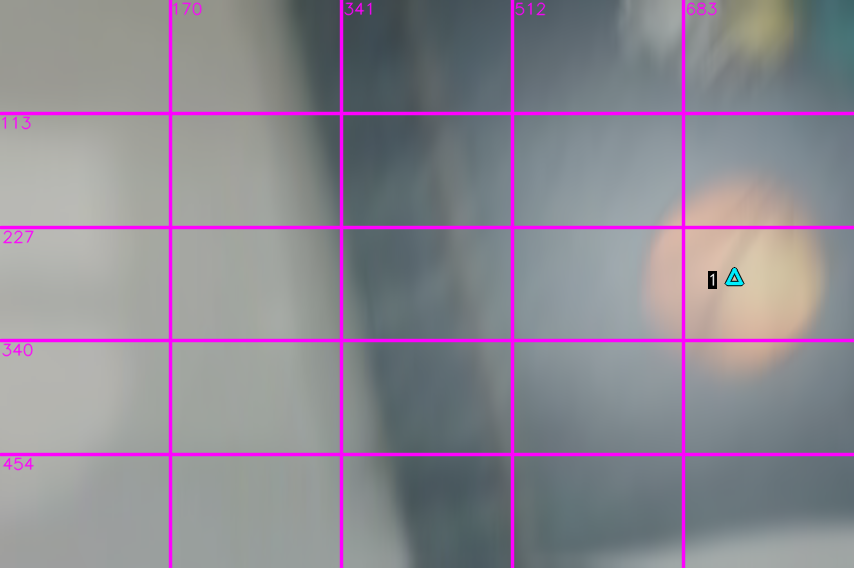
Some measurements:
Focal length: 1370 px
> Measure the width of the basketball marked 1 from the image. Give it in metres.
0.028 m.
